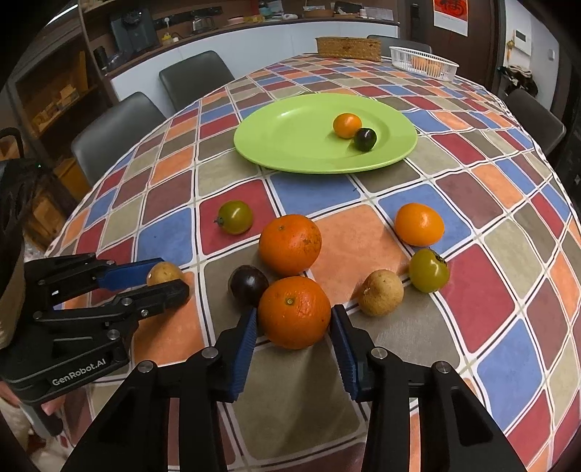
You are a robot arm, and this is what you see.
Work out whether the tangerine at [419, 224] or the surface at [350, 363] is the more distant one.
The tangerine at [419, 224]
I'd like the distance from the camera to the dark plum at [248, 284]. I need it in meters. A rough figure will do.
Roughly 0.13 m
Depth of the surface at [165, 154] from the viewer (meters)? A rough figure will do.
Roughly 0.29 m
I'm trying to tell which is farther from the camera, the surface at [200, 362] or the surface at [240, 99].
The surface at [240, 99]
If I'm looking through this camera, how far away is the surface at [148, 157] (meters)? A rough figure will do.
Roughly 0.31 m
